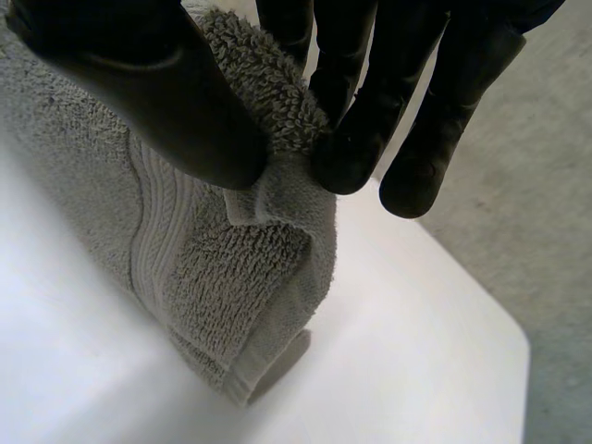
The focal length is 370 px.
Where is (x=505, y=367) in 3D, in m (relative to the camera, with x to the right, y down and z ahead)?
(0.327, 0.229, 0.555)

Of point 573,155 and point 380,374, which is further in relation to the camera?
point 573,155

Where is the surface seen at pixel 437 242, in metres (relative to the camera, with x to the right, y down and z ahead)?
(0.285, 0.047, 0.713)

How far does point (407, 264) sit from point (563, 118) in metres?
0.327

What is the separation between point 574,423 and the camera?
658mm

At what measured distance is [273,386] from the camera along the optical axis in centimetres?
32.1

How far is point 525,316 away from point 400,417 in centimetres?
42.7

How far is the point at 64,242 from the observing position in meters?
0.296

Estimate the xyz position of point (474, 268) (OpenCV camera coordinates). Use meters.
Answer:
(0.348, 0.095, 0.693)

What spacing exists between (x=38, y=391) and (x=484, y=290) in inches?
27.31

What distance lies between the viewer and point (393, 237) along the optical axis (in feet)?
2.085

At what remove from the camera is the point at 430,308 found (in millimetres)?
543

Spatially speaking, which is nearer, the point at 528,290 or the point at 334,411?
the point at 334,411

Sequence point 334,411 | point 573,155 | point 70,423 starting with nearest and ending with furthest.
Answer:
point 70,423 < point 334,411 < point 573,155

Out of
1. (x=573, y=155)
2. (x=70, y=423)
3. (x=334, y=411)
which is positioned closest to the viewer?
(x=70, y=423)

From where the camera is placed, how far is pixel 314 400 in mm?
334

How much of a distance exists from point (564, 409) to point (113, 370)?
2.567 ft

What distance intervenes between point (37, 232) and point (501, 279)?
71.1 cm

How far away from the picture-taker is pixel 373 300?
479 millimetres

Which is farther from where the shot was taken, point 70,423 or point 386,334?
point 386,334

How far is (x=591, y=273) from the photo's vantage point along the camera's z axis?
1.930 feet

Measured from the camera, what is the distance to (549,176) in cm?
58.7

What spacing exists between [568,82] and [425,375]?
18.94 inches
